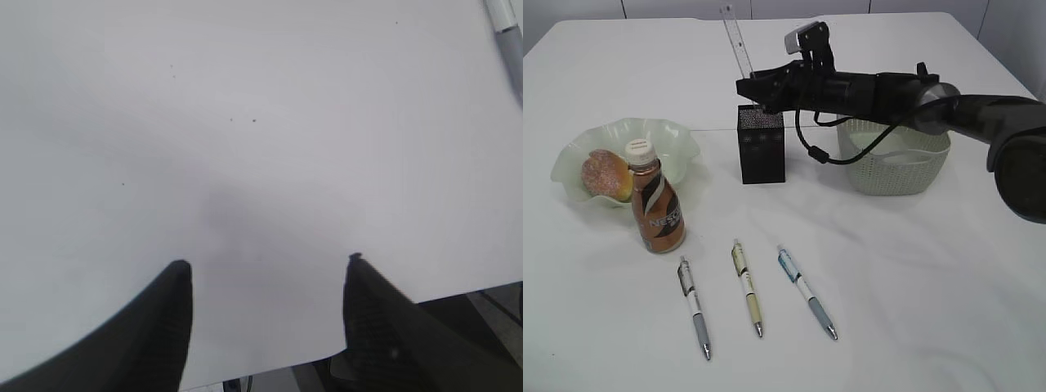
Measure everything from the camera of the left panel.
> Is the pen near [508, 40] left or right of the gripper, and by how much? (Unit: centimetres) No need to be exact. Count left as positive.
-13
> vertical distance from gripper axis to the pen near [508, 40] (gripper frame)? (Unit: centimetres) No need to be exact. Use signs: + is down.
-7
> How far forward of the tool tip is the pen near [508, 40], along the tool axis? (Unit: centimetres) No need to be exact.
14
